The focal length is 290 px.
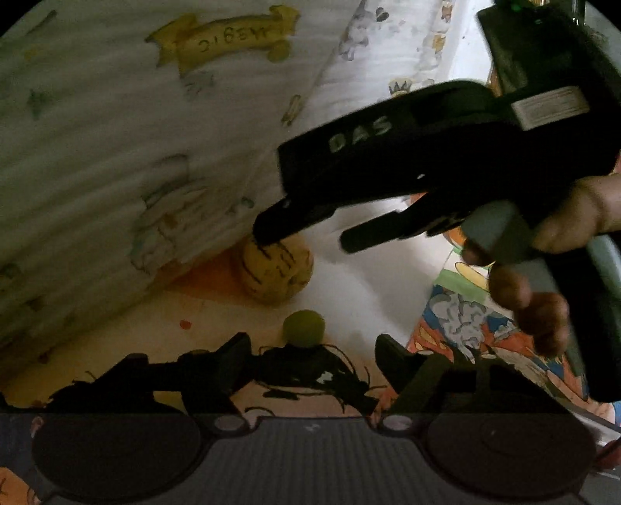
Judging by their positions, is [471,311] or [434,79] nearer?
[471,311]

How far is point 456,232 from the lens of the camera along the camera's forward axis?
354 mm

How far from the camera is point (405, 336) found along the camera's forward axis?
7.80 inches

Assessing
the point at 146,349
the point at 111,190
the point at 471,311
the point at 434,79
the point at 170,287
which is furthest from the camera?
the point at 434,79

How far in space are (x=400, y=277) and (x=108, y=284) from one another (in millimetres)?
234

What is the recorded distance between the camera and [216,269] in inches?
7.42

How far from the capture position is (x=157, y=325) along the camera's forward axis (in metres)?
0.148

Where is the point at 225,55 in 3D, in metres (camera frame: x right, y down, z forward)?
(-0.034, -0.083, 0.085)

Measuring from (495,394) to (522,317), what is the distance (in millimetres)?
54

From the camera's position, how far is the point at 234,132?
0.115 m

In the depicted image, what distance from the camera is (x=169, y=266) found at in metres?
0.136

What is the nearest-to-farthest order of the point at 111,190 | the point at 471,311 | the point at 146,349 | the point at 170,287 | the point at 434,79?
the point at 111,190
the point at 146,349
the point at 170,287
the point at 471,311
the point at 434,79

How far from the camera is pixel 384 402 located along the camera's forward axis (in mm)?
149

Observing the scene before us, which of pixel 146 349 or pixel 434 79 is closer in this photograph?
pixel 146 349

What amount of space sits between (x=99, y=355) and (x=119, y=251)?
0.065 m

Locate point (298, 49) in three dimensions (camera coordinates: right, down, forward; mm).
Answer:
(-7, -105, 109)

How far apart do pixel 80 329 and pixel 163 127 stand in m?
0.103

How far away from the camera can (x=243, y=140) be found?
0.400ft

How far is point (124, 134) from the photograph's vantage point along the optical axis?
2.97 inches

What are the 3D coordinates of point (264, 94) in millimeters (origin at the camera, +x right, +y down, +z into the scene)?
(-22, -80, 113)

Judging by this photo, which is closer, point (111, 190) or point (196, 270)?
point (111, 190)

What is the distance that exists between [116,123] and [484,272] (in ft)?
1.253

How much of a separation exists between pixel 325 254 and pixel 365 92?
0.467 feet
